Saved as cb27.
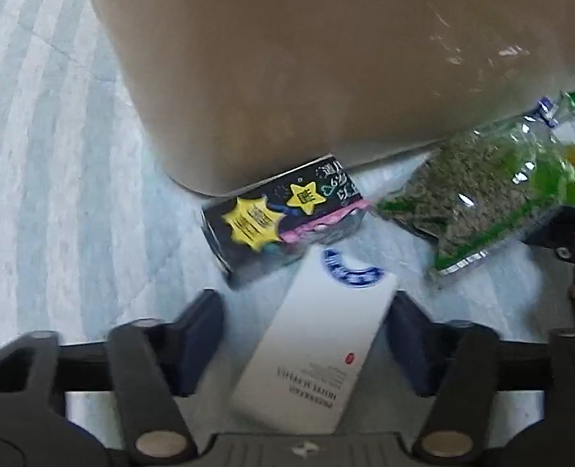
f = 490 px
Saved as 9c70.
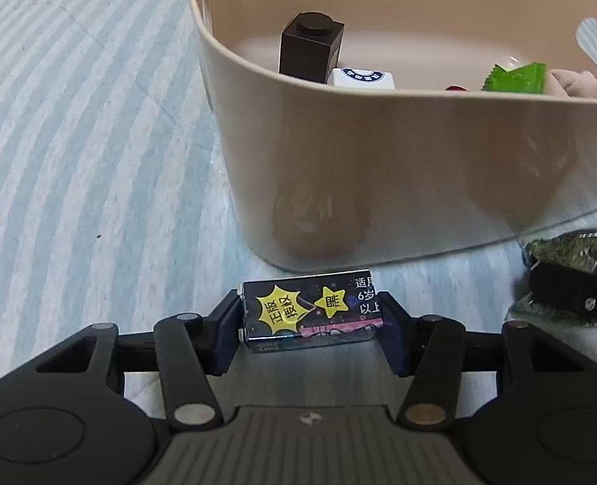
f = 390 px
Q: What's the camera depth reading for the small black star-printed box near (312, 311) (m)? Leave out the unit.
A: 0.136
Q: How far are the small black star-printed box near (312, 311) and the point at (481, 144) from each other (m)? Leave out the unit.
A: 0.078
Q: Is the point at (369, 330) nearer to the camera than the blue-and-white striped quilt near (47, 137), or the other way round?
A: point at (369, 330)
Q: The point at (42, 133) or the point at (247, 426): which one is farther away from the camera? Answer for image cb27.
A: point at (42, 133)
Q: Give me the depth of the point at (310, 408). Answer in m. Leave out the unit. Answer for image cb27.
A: 0.126
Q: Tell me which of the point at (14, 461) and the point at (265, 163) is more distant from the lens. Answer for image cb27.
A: point at (265, 163)
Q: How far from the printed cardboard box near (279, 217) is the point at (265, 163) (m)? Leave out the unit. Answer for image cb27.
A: 0.018
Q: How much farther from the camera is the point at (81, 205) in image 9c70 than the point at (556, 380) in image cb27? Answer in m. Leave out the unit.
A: 0.103
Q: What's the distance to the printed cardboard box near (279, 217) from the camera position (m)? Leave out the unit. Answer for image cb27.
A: 0.152
